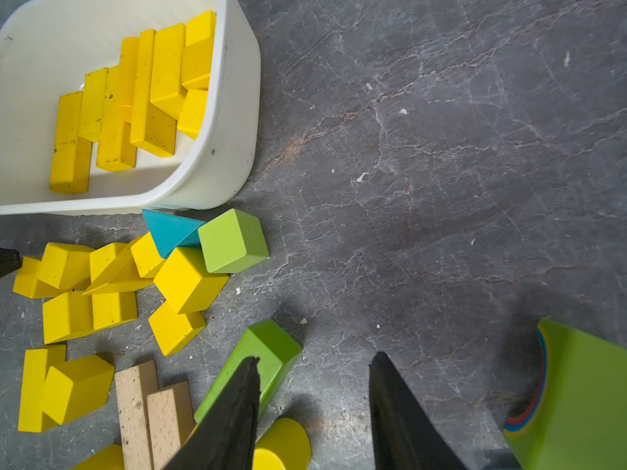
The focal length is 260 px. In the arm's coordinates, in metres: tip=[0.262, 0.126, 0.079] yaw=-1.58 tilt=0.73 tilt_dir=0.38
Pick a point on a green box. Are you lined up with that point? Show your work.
Green box: at (592, 398)
Spot straight below the gripper: (350, 340)
Offset right in the picture: about 0.099 m
Offset up in the picture: about -0.008 m
Picture right, in the arm's axes = (cos(yaw), sin(yaw)) = (cos(-1.58), sin(-1.58)) = (-0.009, -1.000)
Picture up, in the arm's axes = (-sin(yaw), cos(yaw)) = (1.000, -0.009)
Move = offset right * picture right + offset up * picture up = 0.099 * (-0.009, -1.000) + (-0.008) * (1.000, -0.009) = (-0.009, -0.099) m
New position = tip + move = (0.262, 0.126) + (-0.009, -0.099) = (0.253, 0.027) m
Length of the move = sqrt((-0.009)^2 + (-0.099)^2) = 0.099 m
Lined up (within 0.02 m)? 0.099 >= 0.02, so no
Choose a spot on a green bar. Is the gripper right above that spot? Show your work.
Green bar: at (267, 345)
Spot straight below the gripper: (350, 340)
Offset right in the picture: about -0.042 m
Offset up in the picture: about 0.000 m
Picture right, in the arm's axes = (cos(yaw), sin(yaw)) = (cos(-1.58), sin(-1.58)) = (-0.009, -1.000)
Picture up, in the arm's axes = (-sin(yaw), cos(yaw)) = (1.000, -0.009)
Move = offset right * picture right + offset up * picture up = -0.042 * (-0.009, -1.000) + 0.000 * (1.000, -0.009) = (0.000, 0.042) m
New position = tip + move = (0.262, 0.126) + (0.000, 0.042) = (0.262, 0.168) m
Length of the move = sqrt(0.000^2 + 0.042^2) = 0.042 m
Lined up (within 0.02 m)? 0.042 >= 0.02, so no
